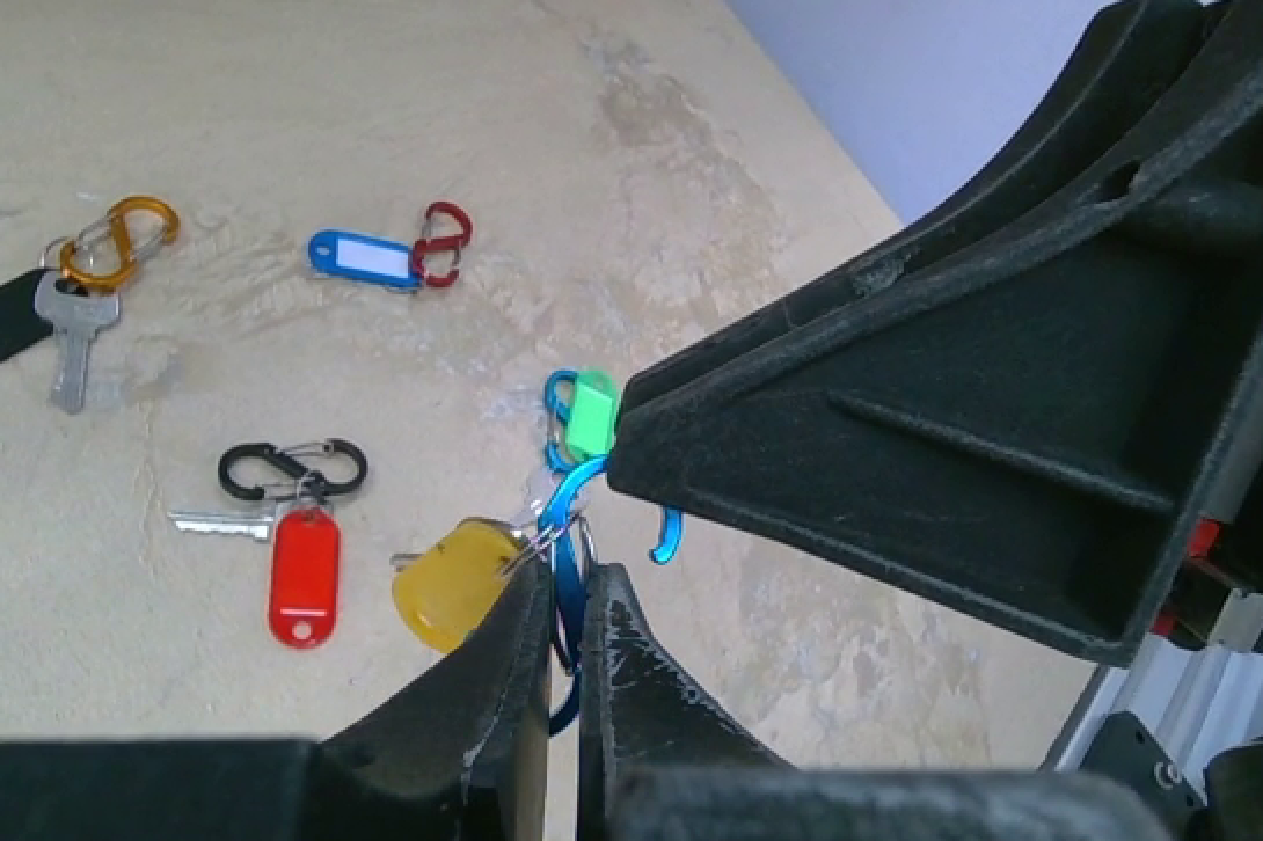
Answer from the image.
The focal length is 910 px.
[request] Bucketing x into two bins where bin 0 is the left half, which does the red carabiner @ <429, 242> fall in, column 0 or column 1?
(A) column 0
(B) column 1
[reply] (A)
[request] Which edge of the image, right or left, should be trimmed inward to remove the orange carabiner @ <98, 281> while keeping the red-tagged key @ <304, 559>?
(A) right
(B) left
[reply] (B)
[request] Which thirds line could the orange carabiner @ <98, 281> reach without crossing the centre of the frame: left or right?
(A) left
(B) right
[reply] (A)
